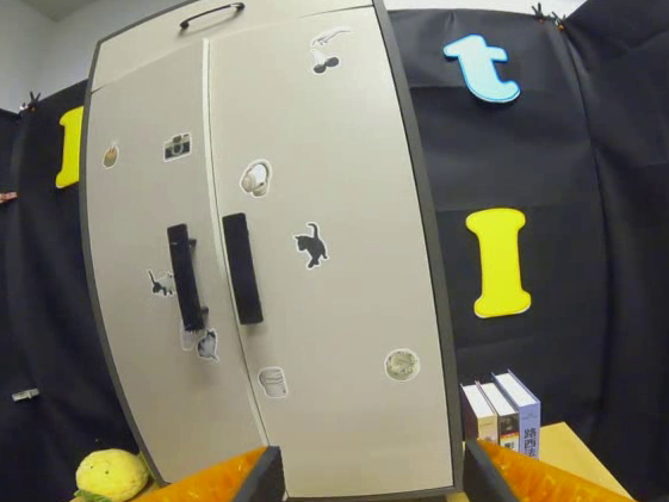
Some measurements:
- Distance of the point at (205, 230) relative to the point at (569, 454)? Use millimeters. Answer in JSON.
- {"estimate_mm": 822}
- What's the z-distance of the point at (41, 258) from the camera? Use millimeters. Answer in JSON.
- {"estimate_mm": 935}
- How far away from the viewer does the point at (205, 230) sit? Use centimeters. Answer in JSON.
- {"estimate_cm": 47.3}
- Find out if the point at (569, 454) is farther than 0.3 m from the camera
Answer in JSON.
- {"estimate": true}
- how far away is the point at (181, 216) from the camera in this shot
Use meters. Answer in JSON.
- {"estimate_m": 0.480}
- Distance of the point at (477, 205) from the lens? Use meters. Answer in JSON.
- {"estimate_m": 0.901}
